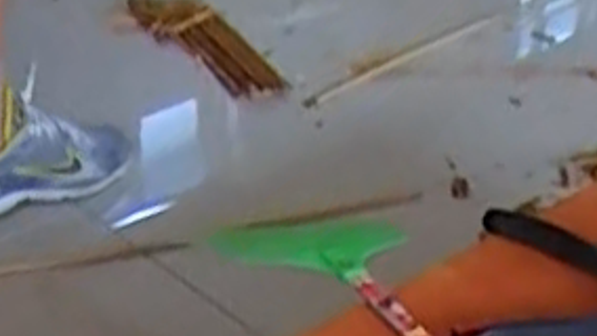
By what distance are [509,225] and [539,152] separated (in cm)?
57.3

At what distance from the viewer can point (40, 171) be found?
1.197 metres

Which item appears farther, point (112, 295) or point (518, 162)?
point (518, 162)

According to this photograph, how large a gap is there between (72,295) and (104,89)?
1.361 ft

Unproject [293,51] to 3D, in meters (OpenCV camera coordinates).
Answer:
(-0.007, -0.151, 1.569)

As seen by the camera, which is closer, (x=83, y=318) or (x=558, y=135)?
(x=83, y=318)

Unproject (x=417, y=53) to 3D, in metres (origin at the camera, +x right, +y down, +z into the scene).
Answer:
(0.150, -0.145, 1.553)

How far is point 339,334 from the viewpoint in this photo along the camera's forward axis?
2.298ft

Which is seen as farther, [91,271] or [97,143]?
[97,143]

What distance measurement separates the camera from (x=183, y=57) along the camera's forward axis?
1527 mm

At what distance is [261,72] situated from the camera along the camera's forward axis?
4.972 ft

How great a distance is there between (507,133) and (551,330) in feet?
2.279

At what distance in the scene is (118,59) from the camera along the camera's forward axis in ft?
4.914

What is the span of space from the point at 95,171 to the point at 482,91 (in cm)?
50.0

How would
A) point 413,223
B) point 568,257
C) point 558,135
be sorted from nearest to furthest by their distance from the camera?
point 568,257 → point 413,223 → point 558,135

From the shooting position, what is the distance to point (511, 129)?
1.408m

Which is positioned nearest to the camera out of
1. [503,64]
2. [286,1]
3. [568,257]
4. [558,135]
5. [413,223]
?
[568,257]

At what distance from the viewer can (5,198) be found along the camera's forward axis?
46.49 inches

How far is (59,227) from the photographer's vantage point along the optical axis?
3.983 feet

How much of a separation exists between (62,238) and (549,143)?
564mm

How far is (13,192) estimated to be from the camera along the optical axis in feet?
3.888

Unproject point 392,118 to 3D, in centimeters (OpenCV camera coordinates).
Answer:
(10.8, -5.7, 140.9)

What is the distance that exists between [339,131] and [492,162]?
0.594 feet
